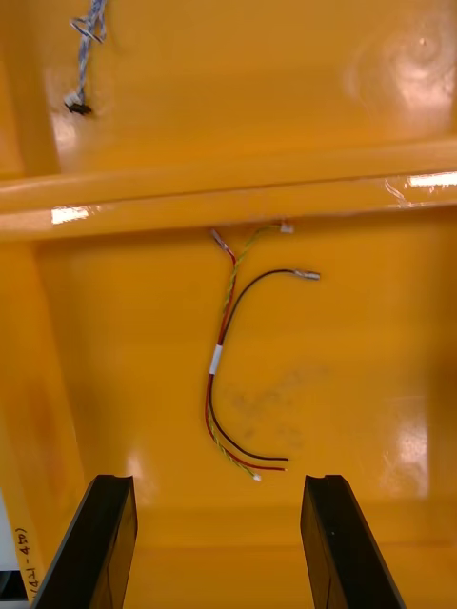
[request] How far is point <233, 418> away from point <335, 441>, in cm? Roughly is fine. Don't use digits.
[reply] eight centimetres
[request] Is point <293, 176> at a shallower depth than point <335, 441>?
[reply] yes
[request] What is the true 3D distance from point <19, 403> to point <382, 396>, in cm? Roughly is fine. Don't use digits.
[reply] twenty-five centimetres
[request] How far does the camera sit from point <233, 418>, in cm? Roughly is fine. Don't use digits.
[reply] twenty-eight centimetres
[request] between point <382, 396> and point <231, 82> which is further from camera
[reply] point <382, 396>
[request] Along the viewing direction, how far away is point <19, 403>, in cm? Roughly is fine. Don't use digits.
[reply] twenty-three centimetres
